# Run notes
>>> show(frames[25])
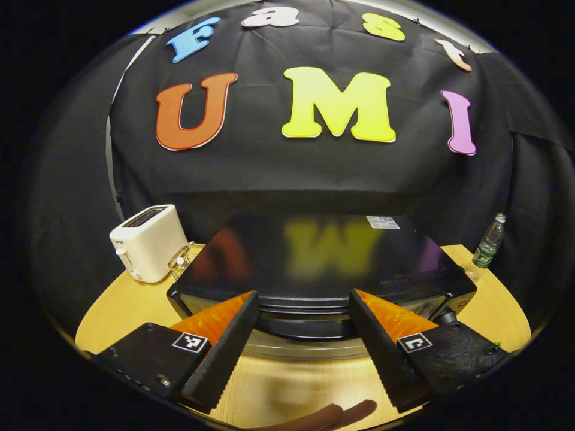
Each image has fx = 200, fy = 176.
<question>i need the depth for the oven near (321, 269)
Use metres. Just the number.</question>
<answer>0.167</answer>
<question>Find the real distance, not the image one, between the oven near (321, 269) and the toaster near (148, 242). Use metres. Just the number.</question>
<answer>0.386</answer>
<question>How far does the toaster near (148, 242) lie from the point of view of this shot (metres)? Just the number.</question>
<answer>0.342</answer>
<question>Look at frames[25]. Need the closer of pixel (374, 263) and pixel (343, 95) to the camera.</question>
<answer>pixel (374, 263)</answer>
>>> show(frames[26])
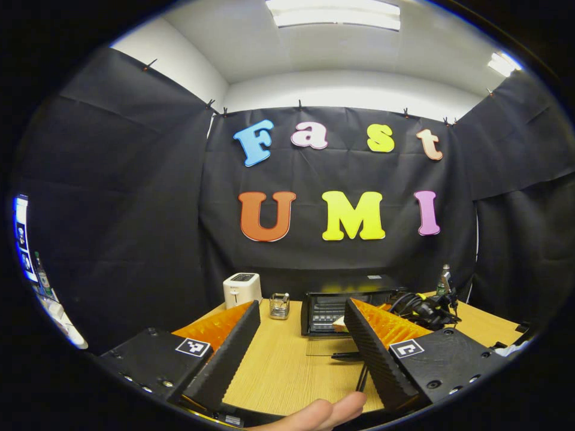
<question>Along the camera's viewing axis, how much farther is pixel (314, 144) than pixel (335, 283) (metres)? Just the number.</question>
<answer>0.467</answer>
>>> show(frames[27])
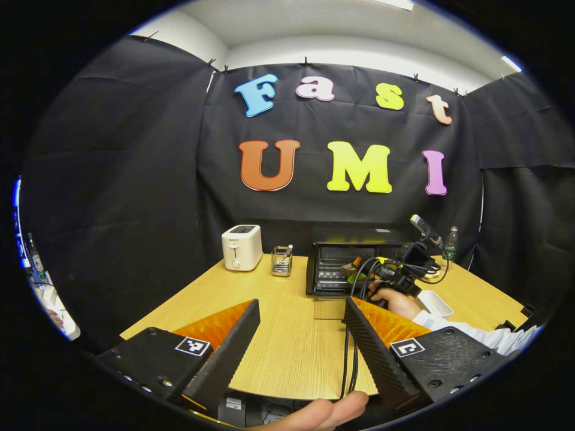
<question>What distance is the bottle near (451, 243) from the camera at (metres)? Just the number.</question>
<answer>0.534</answer>
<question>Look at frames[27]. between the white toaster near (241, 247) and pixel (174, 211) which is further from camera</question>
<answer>pixel (174, 211)</answer>
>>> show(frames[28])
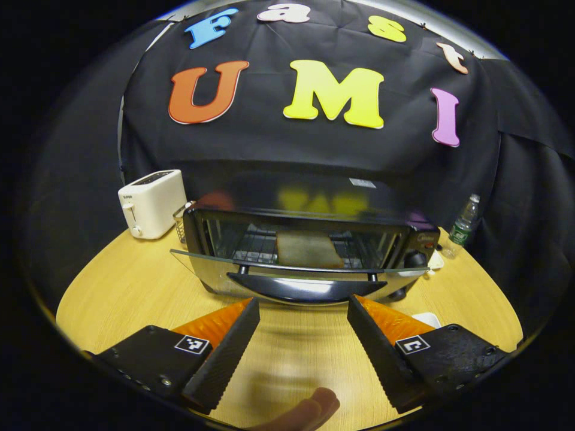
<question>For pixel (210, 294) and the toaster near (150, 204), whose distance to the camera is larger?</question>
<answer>toaster near (150, 204)</answer>
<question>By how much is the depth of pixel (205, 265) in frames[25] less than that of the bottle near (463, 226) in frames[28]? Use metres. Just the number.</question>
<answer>0.140</answer>
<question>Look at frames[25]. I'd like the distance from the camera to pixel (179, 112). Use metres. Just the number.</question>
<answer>0.451</answer>
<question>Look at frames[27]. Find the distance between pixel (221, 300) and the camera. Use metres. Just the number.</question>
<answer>0.475</answer>
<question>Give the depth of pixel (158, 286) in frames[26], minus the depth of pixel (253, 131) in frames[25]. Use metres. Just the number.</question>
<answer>0.218</answer>
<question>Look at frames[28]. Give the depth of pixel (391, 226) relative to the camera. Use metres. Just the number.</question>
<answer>0.184</answer>
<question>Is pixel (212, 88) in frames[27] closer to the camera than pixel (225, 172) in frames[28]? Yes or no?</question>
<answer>No</answer>
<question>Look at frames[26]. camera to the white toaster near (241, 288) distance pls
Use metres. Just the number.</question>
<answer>0.646</answer>
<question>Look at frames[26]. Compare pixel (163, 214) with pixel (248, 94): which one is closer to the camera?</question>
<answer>pixel (163, 214)</answer>
